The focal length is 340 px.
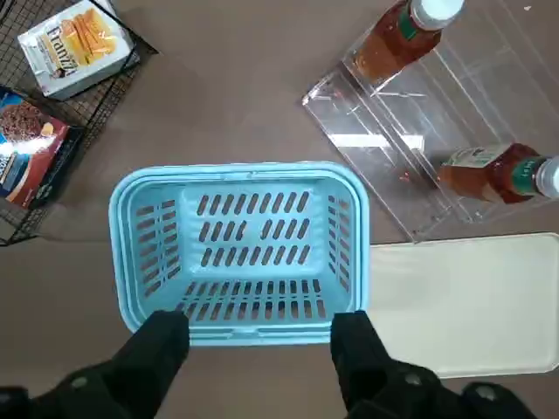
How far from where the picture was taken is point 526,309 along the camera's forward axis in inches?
24.06

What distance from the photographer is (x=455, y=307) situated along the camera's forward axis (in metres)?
0.613

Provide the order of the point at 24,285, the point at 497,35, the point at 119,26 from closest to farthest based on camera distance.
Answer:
the point at 119,26 < the point at 497,35 < the point at 24,285

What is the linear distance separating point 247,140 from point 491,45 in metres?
0.430

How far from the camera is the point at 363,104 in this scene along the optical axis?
564mm

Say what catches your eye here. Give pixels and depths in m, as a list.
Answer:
- cream-and-orange box (74, 44): 0.511 m
- shopping basket (237, 171): 0.411 m
- dark red-and-black pack (31, 153): 0.523 m

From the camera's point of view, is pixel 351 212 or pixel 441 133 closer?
pixel 351 212

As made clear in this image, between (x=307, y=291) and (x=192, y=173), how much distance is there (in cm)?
27.1

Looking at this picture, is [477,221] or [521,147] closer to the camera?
[521,147]

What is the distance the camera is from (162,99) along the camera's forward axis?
56.8cm

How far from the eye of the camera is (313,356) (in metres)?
0.633

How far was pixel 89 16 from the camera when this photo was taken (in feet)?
1.643

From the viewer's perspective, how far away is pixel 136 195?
43.3 centimetres

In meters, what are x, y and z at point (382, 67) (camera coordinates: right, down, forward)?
(0.121, -0.176, 0.407)

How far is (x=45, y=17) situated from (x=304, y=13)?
42.2cm

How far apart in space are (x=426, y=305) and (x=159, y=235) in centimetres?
48.0

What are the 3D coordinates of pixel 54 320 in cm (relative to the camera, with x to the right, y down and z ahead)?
(-42.8, 20.3, 62.9)

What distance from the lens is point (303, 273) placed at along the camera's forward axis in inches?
23.61
